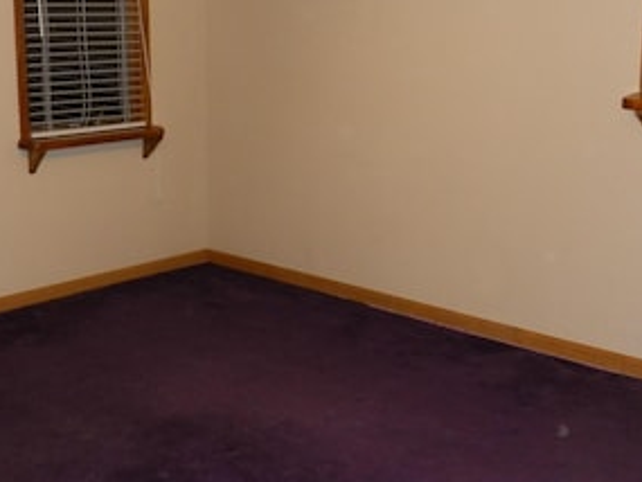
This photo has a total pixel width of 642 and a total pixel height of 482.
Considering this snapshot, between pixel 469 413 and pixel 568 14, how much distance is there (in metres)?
1.66

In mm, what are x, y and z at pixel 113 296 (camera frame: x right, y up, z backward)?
(-1111, -297, -4935)

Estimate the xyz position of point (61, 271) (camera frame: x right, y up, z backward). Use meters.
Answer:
(-1.38, -0.17, -4.88)

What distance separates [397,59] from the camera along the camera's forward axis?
4.52 meters

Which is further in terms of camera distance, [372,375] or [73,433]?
[372,375]

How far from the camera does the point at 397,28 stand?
4.49 m

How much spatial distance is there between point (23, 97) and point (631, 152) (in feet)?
9.15

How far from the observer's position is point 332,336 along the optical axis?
4.40m

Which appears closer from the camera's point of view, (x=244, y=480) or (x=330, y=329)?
(x=244, y=480)

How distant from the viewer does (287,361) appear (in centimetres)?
410

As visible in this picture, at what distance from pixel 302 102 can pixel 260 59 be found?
378 millimetres

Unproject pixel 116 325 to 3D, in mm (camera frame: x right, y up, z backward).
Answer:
(-997, -411, -4485)

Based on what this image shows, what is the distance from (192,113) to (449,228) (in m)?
1.72

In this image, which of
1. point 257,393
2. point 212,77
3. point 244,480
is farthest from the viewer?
point 212,77

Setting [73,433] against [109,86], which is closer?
[73,433]

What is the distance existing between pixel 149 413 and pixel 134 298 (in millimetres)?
1449

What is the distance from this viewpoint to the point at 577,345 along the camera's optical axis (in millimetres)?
4184

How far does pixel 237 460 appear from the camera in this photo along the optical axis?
3.21 meters

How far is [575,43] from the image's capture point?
13.0 ft

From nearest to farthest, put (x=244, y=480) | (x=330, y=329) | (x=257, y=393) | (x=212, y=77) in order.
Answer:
(x=244, y=480) → (x=257, y=393) → (x=330, y=329) → (x=212, y=77)

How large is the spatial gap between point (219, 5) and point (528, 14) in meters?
1.88

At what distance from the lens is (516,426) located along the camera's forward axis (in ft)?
11.6

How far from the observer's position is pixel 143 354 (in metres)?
4.12
